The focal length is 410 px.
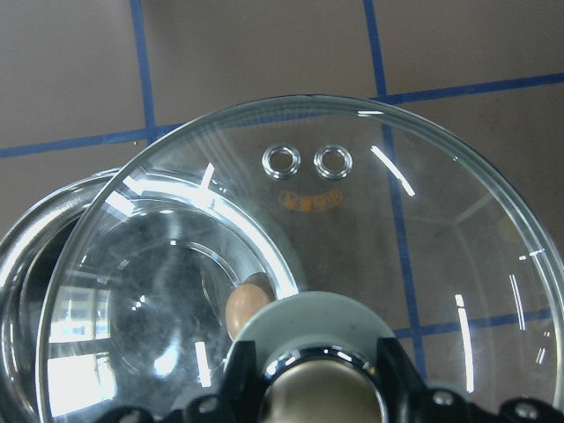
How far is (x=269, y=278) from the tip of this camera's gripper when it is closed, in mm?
84

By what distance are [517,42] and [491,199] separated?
0.308 metres

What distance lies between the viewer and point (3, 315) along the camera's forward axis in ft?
0.945

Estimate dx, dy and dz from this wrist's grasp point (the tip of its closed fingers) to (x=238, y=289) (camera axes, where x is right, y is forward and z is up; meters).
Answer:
(-0.040, 0.082, 0.012)

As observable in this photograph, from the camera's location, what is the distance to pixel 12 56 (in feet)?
1.402

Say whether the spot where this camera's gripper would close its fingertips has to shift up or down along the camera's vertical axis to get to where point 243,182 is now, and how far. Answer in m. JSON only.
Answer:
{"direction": "up", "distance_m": 0.074}

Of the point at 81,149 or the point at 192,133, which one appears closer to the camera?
the point at 192,133

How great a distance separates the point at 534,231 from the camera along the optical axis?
197 mm

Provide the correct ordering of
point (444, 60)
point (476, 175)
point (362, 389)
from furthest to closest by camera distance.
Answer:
point (444, 60) → point (476, 175) → point (362, 389)

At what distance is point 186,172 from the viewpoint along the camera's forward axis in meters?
0.209

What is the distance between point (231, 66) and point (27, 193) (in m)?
0.250

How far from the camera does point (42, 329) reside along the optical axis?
0.636 feet

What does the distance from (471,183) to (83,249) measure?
0.646ft

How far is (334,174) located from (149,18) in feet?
1.055

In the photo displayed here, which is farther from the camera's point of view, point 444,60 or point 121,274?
point 444,60

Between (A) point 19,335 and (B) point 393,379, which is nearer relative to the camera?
(B) point 393,379

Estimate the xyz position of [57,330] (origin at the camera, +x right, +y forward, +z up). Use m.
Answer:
(-0.110, 0.195, -0.058)

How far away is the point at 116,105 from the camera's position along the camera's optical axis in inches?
16.72

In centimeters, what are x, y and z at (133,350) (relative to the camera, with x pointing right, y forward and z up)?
(-8.0, 21.3, -7.4)

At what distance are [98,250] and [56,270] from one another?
0.067ft

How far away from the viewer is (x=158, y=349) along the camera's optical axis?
220 millimetres

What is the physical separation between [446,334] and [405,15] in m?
0.321

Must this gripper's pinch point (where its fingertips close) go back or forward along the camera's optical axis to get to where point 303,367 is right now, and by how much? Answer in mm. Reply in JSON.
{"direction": "back", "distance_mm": 32}

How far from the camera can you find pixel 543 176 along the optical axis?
42.0 cm

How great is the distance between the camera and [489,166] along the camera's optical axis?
0.202m

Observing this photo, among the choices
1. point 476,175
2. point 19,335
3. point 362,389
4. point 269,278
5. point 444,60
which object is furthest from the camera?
point 444,60

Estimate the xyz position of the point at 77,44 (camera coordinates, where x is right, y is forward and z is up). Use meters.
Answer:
(-0.221, 0.427, 0.173)
